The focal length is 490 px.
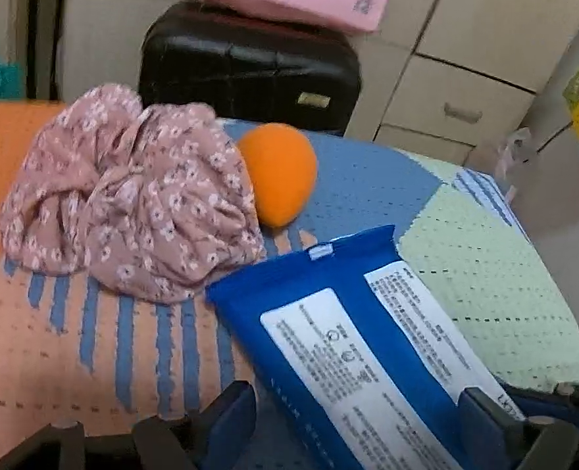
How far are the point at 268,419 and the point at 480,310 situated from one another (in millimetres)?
124

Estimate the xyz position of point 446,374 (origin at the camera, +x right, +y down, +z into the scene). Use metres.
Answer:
(0.054, 0.048, 0.160)

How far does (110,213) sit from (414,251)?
150 millimetres

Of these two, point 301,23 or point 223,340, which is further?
point 301,23

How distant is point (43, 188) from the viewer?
17.3 cm

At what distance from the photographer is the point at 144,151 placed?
0.609 feet

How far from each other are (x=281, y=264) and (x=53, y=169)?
0.331 feet

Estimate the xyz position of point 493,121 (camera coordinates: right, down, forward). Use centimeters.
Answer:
(47.5, -27.9, 107.8)

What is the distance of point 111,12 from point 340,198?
2.580 feet

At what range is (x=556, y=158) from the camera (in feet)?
3.110

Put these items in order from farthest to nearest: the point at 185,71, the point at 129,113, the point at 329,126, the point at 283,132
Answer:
the point at 329,126
the point at 185,71
the point at 283,132
the point at 129,113

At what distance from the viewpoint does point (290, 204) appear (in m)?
0.212

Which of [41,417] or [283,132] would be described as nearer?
[41,417]

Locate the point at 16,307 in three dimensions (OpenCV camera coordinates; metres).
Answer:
(-0.103, 0.024, 0.162)

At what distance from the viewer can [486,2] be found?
0.857 m

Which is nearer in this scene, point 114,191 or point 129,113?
point 114,191

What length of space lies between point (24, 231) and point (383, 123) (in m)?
0.979

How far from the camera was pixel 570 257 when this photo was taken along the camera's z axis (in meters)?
0.859

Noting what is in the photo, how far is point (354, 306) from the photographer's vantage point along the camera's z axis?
0.572ft

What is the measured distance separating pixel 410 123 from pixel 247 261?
0.955m

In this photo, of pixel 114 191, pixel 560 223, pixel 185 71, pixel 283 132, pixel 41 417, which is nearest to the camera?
pixel 41 417

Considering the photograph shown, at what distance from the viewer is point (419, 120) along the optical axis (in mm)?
1065

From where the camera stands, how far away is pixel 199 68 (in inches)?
27.75
